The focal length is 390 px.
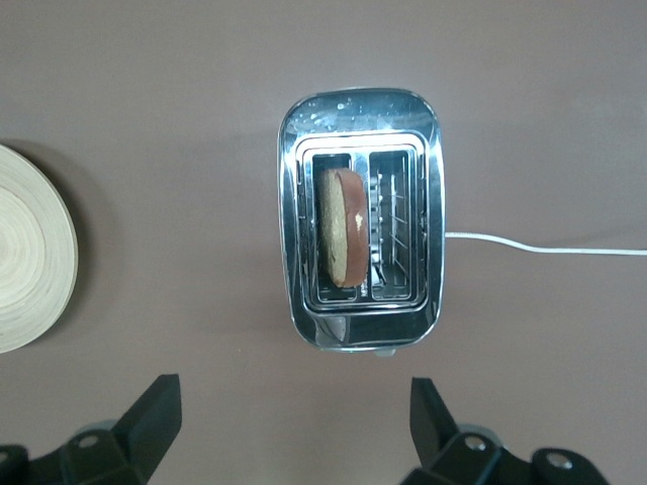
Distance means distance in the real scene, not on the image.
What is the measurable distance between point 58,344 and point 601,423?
82.9cm

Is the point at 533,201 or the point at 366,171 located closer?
the point at 366,171

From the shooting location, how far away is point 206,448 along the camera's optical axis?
603mm

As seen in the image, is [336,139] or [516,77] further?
[516,77]

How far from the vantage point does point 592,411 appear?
586mm

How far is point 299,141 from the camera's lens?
35.6cm

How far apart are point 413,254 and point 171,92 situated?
39.0cm

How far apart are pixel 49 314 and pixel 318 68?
1.643ft

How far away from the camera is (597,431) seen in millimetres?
590

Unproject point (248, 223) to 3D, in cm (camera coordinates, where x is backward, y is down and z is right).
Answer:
(-55.0, -2.9, -10.9)

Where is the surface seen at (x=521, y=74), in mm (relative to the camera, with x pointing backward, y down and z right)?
(-515, -226, 259)

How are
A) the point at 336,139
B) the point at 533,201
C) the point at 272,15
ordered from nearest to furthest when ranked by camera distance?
1. the point at 336,139
2. the point at 272,15
3. the point at 533,201

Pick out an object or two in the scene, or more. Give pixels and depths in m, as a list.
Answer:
- toaster (358, 121): 0.352 m

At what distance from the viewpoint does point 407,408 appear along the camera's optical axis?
58.9 cm

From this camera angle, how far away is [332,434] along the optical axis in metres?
0.597

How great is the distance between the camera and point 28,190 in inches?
20.51

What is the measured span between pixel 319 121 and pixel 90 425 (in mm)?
586

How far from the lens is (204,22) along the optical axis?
51.1cm
